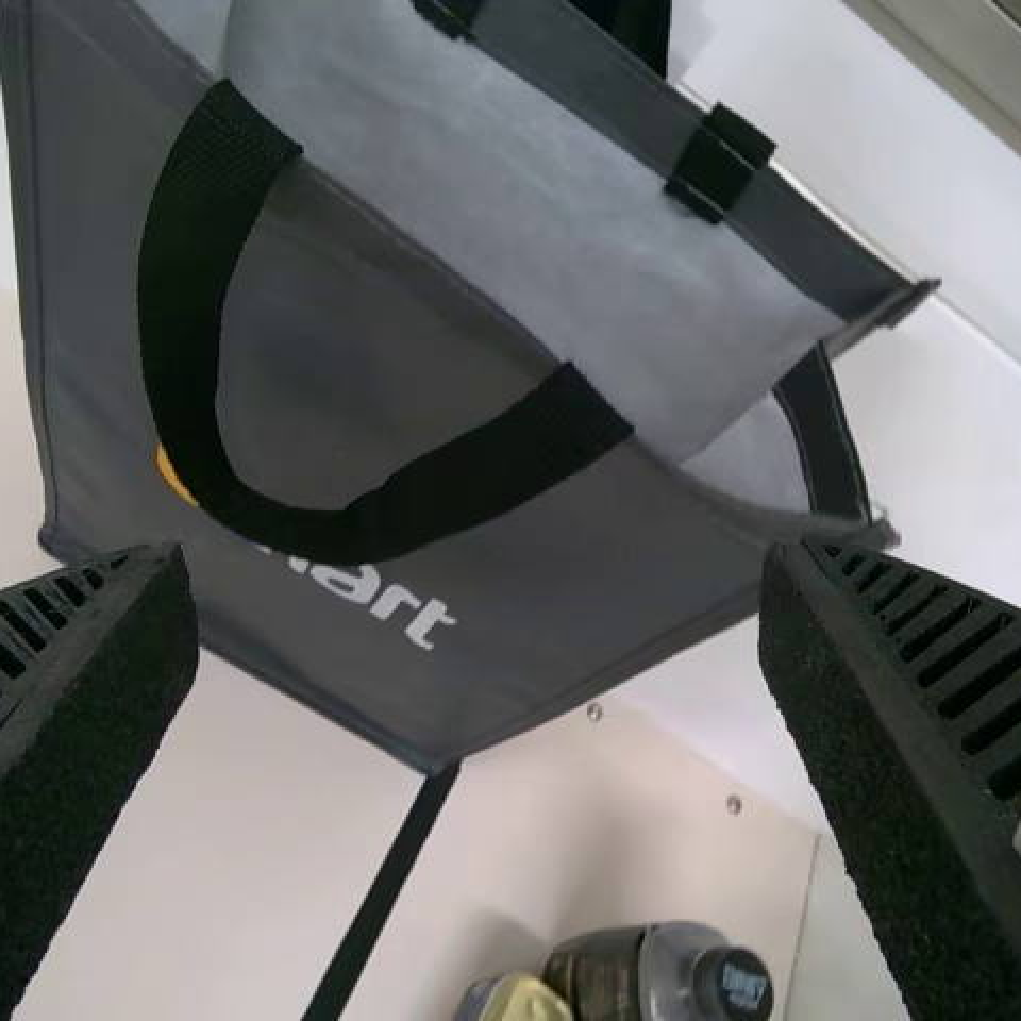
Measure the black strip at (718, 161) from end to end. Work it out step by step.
Real size ≈ 3.6 cm
Endpoints: (685, 206), (746, 124)
Size in pixels = √((746 - 685)² + (206 - 124)²) = 102 px
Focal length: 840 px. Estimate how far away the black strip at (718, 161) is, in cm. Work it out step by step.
Depth = focal length · real size / size in pixels = 840 · 3.6 / 102 = 29.6 cm
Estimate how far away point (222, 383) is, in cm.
29.5
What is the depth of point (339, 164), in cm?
36.0
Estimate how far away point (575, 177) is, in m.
0.326
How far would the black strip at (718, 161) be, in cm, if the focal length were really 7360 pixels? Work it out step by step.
Depth = focal length · real size / size in pixels = 7360 · 3.6 / 102 = 259.8 cm
